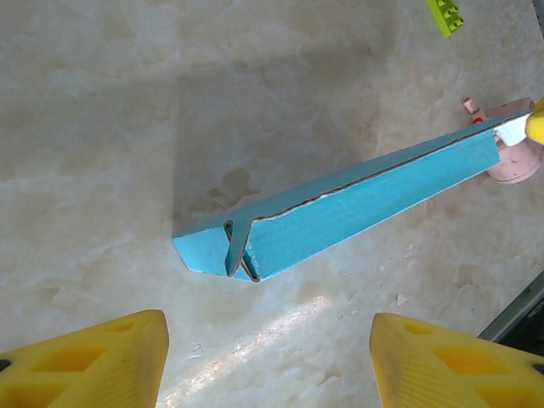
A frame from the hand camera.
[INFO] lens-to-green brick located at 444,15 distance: 0.40 meters
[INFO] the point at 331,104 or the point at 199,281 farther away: The point at 331,104
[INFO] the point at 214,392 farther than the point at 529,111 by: 0.04 meters
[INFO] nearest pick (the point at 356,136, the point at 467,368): The point at 467,368
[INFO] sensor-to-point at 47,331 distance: 0.21 meters
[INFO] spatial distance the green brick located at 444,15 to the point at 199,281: 0.42 meters
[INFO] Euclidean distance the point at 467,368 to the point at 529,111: 0.22 meters
